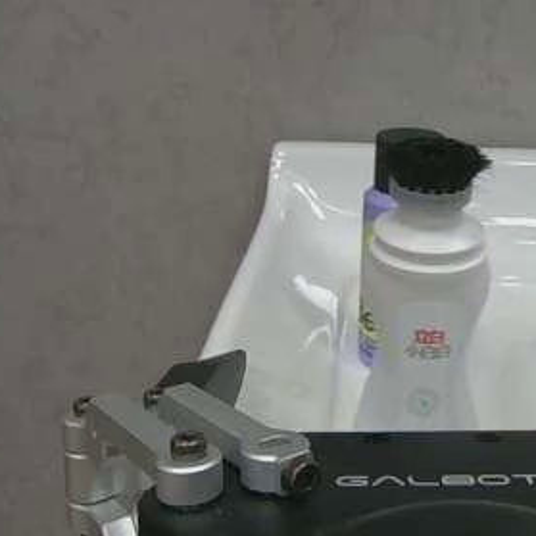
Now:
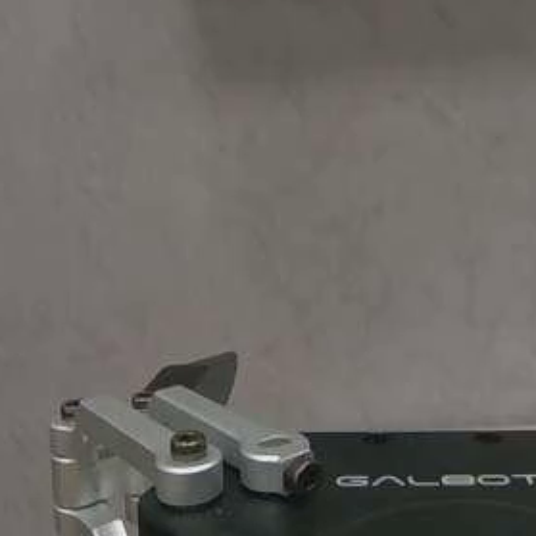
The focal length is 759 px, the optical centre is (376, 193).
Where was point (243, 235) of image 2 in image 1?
out of view
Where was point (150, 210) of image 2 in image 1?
out of view
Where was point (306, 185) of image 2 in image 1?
out of view
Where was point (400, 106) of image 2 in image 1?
out of view
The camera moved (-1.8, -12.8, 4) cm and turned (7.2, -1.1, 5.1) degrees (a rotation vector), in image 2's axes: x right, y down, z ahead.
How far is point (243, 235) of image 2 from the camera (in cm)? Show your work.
Same point in image 1: out of view, so can't triangulate
Depth by eye ≈ 48.7 cm
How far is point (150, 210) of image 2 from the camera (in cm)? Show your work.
Same point in image 1: out of view, so can't triangulate
Depth by eye ≈ 48.4 cm
